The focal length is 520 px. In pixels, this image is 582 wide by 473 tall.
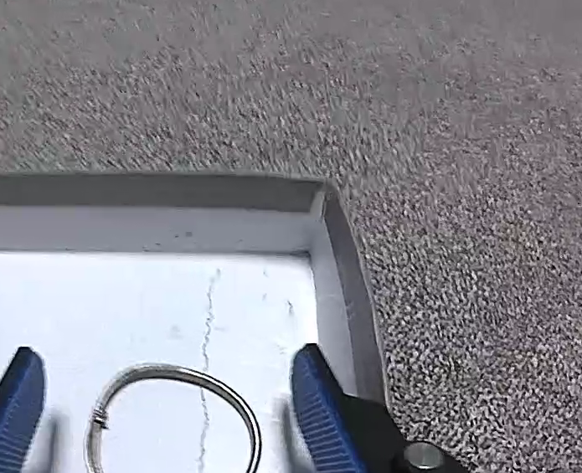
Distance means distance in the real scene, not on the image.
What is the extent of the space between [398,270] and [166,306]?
3.23 inches

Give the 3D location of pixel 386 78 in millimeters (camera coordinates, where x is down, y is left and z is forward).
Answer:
(-84, -55, 270)

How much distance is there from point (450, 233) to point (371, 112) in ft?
0.262

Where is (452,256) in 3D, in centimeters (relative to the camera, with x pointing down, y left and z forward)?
(0.7, -6.2, 19.0)

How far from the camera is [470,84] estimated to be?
277 mm

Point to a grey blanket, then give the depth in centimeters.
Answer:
[253,59], 27.1 centimeters

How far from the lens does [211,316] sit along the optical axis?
16.0cm

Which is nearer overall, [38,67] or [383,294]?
[383,294]

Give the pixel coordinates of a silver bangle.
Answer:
(173,452)

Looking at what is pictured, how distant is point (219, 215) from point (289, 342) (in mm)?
46

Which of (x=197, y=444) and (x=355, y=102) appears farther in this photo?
(x=355, y=102)

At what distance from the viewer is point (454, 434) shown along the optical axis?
0.470ft

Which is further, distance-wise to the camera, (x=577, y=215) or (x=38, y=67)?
(x=38, y=67)

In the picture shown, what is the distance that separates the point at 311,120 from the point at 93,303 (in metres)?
0.133

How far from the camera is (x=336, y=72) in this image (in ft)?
0.883

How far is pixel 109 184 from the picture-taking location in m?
0.153

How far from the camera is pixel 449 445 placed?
0.141 metres

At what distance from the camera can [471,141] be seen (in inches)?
9.51

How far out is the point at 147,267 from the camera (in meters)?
0.169
